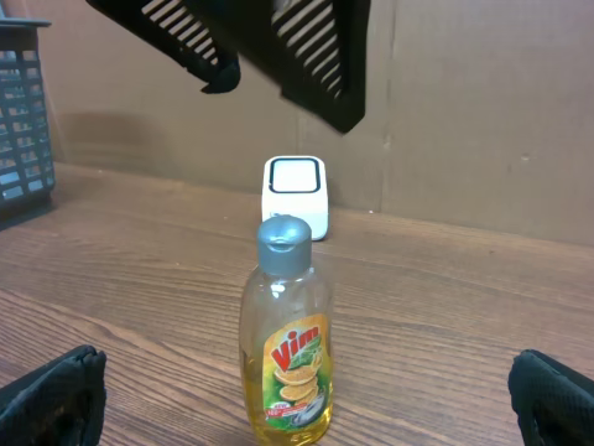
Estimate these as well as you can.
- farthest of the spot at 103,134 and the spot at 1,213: The spot at 103,134.
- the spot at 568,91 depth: 472 mm.
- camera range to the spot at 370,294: 445 mm.
